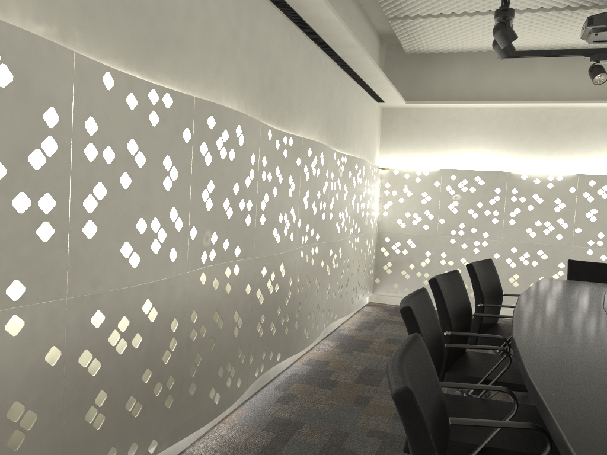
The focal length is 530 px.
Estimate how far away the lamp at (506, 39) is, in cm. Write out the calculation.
Opposite edges: (504, 22), (502, 59)
Actual size ≈ 20.3 cm
Size in the image = √((504 - 502)² + (59 - 22)²) = 37 px
Depth = focal length × actual size / size in the image = 530 × 20.3 / 37 = 290.8 cm
